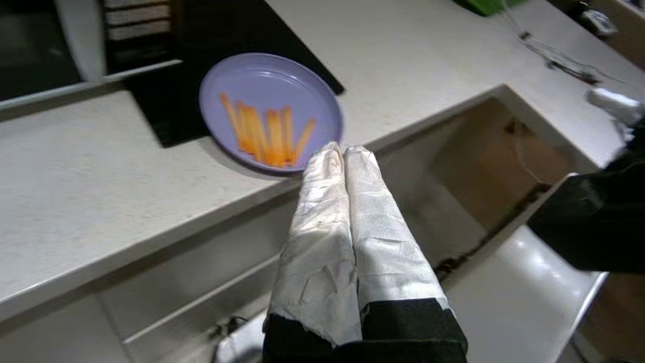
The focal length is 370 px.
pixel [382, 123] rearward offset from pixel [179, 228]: 0.197m
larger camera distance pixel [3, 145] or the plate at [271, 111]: the plate at [271, 111]
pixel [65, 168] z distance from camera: 0.401m
